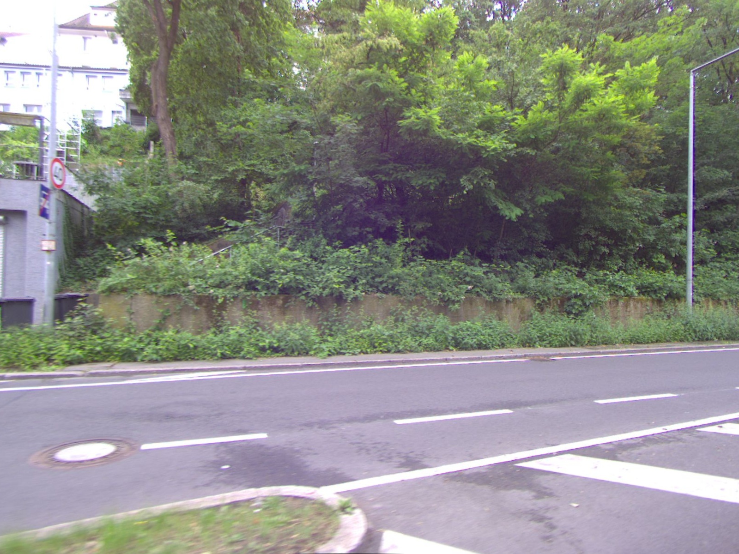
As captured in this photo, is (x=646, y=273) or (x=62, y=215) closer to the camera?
(x=62, y=215)

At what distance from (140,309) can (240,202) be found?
10257 mm

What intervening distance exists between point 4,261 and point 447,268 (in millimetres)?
11616

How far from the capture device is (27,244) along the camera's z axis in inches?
439

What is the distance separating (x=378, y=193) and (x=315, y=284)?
5553mm

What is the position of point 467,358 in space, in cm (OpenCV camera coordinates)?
(205, 163, 961)

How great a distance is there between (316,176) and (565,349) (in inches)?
287

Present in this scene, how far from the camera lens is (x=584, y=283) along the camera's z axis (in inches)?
574

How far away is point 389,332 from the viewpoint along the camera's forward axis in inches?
410

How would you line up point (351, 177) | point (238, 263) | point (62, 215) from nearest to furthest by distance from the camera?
point (238, 263) < point (351, 177) < point (62, 215)

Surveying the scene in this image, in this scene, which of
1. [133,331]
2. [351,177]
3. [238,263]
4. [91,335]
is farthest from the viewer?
[351,177]

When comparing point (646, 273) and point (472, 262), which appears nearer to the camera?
point (472, 262)

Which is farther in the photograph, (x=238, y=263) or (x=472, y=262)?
(x=472, y=262)

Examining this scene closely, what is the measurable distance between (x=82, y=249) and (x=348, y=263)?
8.30 meters

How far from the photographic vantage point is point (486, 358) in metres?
9.65

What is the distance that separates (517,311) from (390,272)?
3.97 m

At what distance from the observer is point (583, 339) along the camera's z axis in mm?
12376

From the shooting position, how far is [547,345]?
11.5m

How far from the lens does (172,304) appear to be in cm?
921

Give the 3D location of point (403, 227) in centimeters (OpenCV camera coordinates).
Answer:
(103, -144, 1397)

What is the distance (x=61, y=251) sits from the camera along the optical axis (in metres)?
12.6

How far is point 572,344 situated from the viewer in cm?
1176

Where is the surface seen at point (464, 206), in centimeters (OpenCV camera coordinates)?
(315, -225, 1532)
